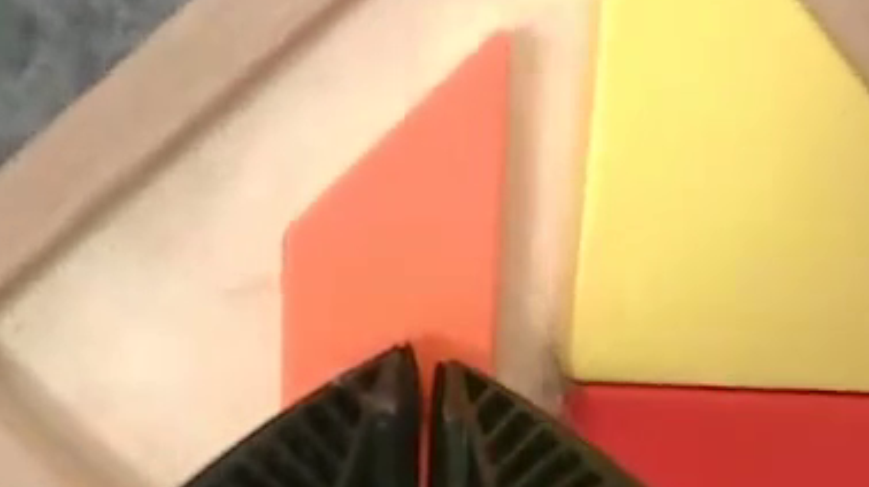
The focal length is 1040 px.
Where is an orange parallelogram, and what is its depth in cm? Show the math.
Location: (410, 244)
Endpoints: (305, 213), (502, 223)
Span in pixels = √((502 - 305)² + (223 - 213)²) = 197 px
Real span ≈ 2.4 cm
Depth = focal length · real span / span in pixels = 1040 · 2.4 / 197 = 12.7 cm
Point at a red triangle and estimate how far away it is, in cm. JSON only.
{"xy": [824, 474], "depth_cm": 13.5}
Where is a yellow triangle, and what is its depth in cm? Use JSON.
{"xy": [778, 221], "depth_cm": 12.9}
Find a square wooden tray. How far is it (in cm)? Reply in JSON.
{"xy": [180, 60], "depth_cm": 12.0}
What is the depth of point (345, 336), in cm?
12.9
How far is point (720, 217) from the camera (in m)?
0.128
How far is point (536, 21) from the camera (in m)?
0.126
